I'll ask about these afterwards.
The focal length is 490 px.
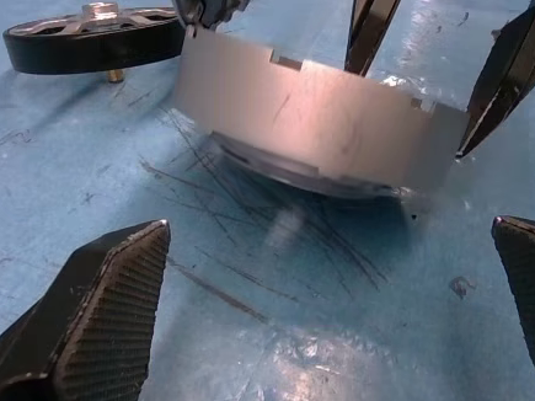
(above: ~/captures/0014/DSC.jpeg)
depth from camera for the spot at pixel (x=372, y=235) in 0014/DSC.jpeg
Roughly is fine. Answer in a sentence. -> Looking through the camera, the spot at pixel (x=372, y=235) in 0014/DSC.jpeg is about 170 mm away.
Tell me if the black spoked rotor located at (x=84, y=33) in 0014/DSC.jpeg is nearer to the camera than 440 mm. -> Yep.
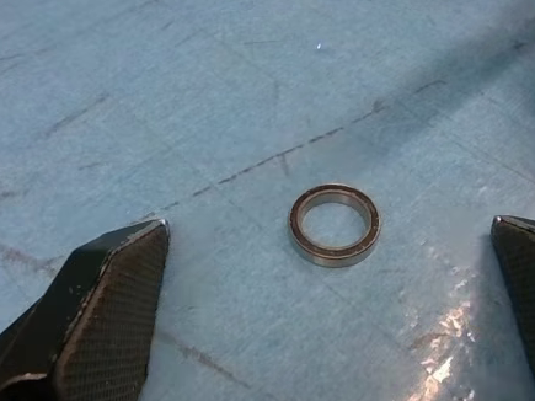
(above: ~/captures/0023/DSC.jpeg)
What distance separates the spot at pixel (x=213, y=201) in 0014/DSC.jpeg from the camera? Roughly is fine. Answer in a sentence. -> Relative to the camera, the spot at pixel (x=213, y=201) in 0014/DSC.jpeg sits at a depth of 180 mm.
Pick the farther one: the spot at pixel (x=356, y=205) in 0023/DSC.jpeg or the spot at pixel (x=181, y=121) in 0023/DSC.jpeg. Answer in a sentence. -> Of the spot at pixel (x=356, y=205) in 0023/DSC.jpeg and the spot at pixel (x=181, y=121) in 0023/DSC.jpeg, the one with the larger depth is the spot at pixel (x=181, y=121) in 0023/DSC.jpeg.
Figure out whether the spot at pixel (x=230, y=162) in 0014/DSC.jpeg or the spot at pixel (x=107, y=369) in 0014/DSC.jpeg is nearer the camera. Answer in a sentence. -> Looking at the spot at pixel (x=107, y=369) in 0014/DSC.jpeg and the spot at pixel (x=230, y=162) in 0014/DSC.jpeg, what sits nearer the lens is the spot at pixel (x=107, y=369) in 0014/DSC.jpeg.
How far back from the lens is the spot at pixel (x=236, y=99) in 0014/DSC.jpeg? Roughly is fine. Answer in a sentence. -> The spot at pixel (x=236, y=99) in 0014/DSC.jpeg lies at roughly 131 mm from the camera.
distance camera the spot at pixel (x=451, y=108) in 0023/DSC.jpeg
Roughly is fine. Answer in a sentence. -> From the lens, the spot at pixel (x=451, y=108) in 0023/DSC.jpeg is about 133 mm away.
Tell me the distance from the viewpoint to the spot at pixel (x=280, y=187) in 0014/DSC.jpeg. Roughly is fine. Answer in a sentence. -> The spot at pixel (x=280, y=187) in 0014/DSC.jpeg appears at a camera distance of 186 mm.
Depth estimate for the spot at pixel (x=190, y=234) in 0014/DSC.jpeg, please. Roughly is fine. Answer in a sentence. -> Along the camera's viewing axis, the spot at pixel (x=190, y=234) in 0014/DSC.jpeg is 168 mm out.
